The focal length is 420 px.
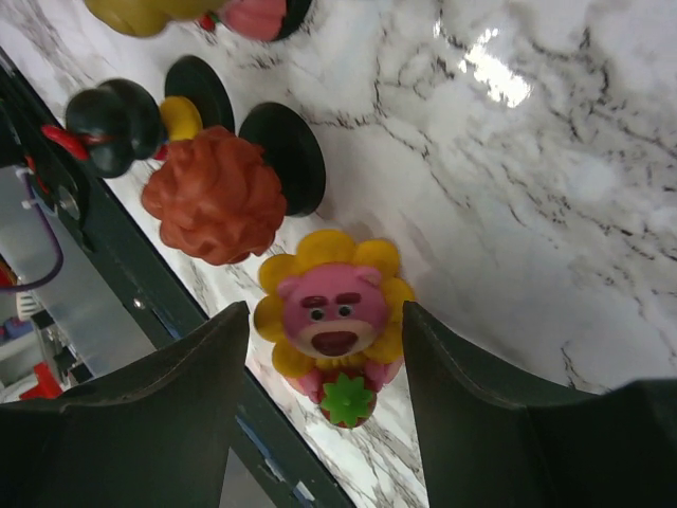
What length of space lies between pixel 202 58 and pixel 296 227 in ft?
0.261

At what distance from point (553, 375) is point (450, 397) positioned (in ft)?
0.216

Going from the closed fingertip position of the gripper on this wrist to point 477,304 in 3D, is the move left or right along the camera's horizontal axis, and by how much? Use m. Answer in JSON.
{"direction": "right", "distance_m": 0.051}

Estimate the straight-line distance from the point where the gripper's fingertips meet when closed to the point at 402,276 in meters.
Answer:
0.031

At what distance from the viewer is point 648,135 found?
0.089 m

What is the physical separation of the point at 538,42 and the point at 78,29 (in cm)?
24.3

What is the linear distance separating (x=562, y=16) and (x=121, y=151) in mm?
145

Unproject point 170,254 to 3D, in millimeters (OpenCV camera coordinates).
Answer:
(-115, -1, 279)

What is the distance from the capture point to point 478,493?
0.072m

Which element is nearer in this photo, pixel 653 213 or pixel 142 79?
pixel 653 213

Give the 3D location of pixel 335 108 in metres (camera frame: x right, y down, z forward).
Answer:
(-0.002, -0.049, 0.139)

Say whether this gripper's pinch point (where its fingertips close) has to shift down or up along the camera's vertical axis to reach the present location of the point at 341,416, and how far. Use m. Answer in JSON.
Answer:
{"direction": "down", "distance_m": 0.037}

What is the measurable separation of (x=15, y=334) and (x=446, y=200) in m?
2.036

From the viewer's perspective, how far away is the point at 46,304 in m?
0.691

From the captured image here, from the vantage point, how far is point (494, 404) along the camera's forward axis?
0.059 metres

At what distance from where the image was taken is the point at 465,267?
0.133 metres

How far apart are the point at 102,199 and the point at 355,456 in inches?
10.31

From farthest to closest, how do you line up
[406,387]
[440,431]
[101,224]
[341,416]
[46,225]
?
[46,225], [101,224], [406,387], [341,416], [440,431]

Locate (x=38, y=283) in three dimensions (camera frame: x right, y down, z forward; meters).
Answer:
(-0.282, 0.025, 0.382)

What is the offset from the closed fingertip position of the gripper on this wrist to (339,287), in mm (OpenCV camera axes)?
(5, -10, -13)

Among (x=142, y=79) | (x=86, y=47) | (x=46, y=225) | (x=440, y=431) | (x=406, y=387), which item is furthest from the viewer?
(x=46, y=225)

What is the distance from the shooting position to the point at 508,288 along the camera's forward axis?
0.127 meters

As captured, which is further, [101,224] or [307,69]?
[101,224]

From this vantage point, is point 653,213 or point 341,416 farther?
point 341,416

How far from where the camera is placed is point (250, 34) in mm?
132

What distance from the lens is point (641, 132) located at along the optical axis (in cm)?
8.9

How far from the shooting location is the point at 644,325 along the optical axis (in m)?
0.106
